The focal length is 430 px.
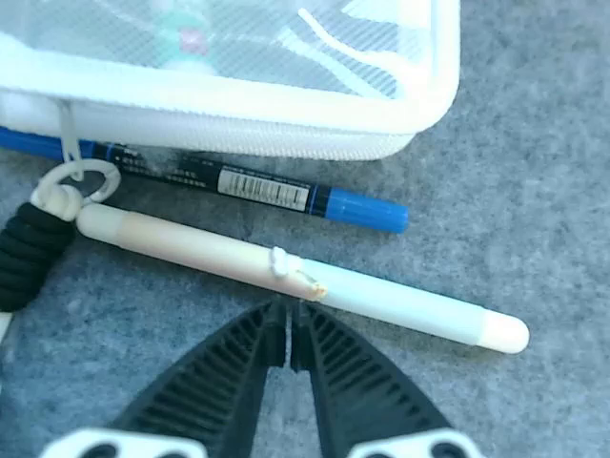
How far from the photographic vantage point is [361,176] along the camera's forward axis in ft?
0.472

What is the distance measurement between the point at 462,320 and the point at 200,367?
0.255 ft

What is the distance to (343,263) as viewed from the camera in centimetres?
14.0

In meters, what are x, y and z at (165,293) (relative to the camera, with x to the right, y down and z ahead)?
(-0.048, 0.020, 0.138)

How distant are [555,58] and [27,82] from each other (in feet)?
0.525

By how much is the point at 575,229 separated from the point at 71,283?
0.164 metres

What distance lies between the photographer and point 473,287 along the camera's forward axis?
0.139m

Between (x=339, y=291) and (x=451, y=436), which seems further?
(x=339, y=291)

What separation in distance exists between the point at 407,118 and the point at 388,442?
6.8 centimetres

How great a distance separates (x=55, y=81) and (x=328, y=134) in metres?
0.062

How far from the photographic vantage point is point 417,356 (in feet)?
0.447

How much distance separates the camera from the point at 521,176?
5.67 inches

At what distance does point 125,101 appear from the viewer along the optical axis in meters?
0.095

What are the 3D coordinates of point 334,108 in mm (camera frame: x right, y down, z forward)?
(4, -27, 97)

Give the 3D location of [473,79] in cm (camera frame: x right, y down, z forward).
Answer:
(5.5, -5.2, 15.0)

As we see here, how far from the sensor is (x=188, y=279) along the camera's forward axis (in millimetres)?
138

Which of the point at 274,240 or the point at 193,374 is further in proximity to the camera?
the point at 274,240

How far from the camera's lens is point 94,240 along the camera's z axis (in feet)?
0.461

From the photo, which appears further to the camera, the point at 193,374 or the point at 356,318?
the point at 356,318

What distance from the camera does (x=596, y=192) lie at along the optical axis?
0.471 feet

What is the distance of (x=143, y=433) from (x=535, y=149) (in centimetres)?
14.0
